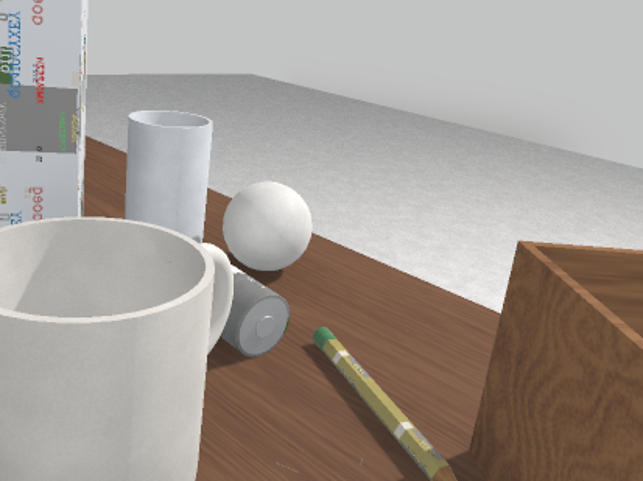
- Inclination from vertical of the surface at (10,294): 0 degrees
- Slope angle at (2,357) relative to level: 90 degrees
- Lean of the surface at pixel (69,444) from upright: 0 degrees
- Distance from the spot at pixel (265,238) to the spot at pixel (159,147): 0.083 m
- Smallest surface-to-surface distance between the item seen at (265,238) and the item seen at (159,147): 0.015 m
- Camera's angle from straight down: 69 degrees
